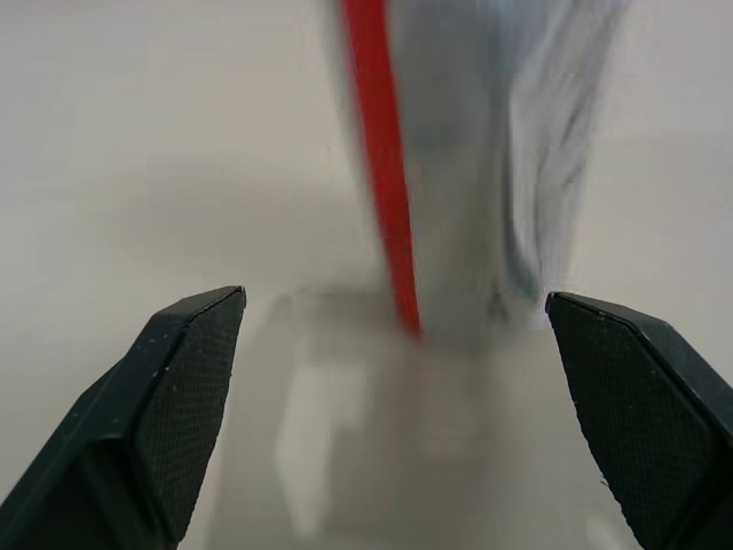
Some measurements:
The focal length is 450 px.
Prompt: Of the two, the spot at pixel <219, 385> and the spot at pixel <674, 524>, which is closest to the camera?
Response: the spot at pixel <674, 524>

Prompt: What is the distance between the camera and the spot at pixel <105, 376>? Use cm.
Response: roughly 6.4 centimetres

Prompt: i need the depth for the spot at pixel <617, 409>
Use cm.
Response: roughly 7.4 centimetres

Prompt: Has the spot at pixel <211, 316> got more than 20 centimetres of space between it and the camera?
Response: no

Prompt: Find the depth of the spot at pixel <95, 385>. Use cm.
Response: roughly 6.3 centimetres

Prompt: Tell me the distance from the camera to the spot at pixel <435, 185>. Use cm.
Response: roughly 7.9 centimetres

